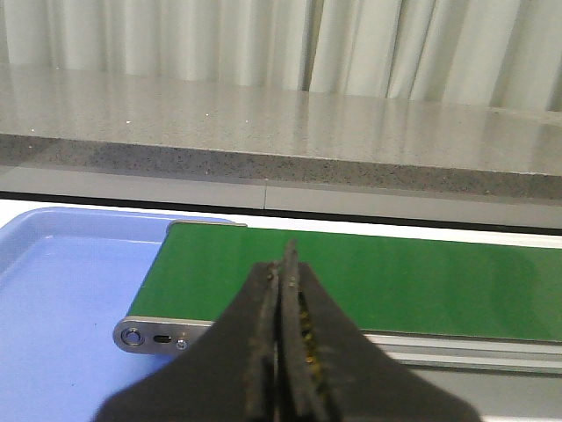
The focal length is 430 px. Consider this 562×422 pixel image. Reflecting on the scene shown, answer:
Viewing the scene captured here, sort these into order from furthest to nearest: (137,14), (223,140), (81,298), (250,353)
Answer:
(137,14) > (223,140) > (81,298) > (250,353)

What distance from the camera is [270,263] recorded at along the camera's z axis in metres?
0.116

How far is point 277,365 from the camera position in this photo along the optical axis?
0.086 metres

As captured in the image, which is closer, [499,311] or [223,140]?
[499,311]

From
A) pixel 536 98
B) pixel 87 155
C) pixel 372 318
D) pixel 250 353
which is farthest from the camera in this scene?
pixel 536 98

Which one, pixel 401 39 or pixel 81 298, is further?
pixel 401 39

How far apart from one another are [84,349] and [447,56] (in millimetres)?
1138

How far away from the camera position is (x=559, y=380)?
33.7cm

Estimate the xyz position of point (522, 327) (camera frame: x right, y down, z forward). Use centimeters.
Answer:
(18.2, 10.2, 32.7)

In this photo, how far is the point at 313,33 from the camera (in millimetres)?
1130

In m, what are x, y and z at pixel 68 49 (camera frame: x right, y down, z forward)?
(-0.558, -0.370, 1.133)

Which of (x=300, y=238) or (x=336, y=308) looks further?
(x=300, y=238)

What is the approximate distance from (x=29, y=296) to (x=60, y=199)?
23.9cm

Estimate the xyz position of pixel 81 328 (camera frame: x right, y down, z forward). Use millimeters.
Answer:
(-175, 119, 378)

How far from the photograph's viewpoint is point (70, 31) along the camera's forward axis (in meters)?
1.112

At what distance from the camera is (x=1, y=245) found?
445 millimetres

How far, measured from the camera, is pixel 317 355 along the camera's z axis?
0.072 meters

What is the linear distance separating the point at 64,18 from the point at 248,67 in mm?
477

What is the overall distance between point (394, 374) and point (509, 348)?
11.79 inches

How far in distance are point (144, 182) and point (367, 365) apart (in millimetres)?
586

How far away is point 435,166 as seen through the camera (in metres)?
0.601

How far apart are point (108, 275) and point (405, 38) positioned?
968 millimetres

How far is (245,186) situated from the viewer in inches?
24.43
